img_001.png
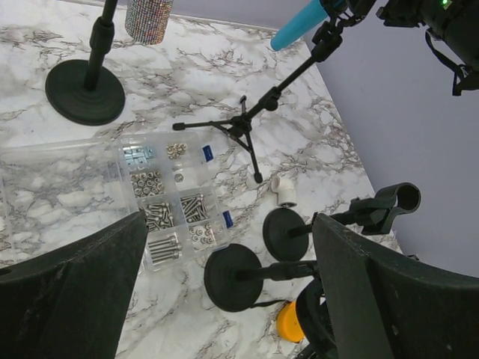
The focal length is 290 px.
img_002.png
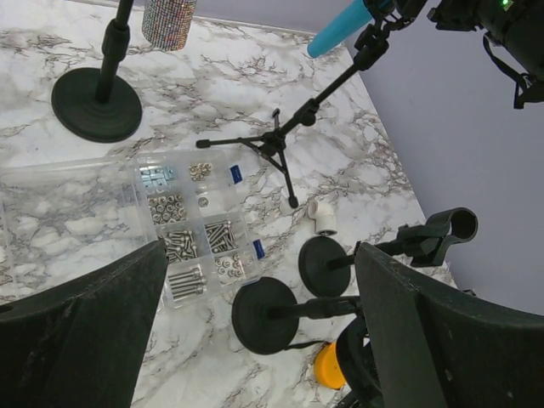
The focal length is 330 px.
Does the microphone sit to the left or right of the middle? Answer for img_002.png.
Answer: Left
